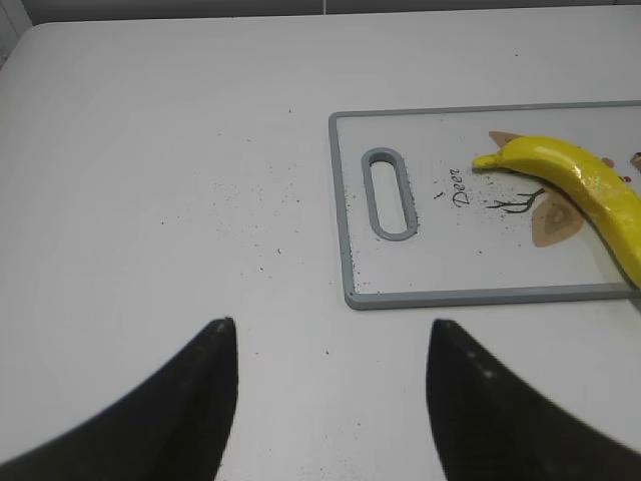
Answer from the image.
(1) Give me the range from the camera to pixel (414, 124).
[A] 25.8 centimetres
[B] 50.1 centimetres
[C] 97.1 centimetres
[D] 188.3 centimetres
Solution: B
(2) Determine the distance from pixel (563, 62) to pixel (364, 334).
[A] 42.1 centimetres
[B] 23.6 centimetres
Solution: A
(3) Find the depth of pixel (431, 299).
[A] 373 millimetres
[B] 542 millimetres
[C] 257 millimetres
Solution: A
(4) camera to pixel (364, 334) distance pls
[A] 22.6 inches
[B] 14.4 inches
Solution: B
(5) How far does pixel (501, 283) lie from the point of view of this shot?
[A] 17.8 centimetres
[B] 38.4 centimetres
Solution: B
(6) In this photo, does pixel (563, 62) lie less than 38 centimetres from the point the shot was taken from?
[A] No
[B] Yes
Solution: A
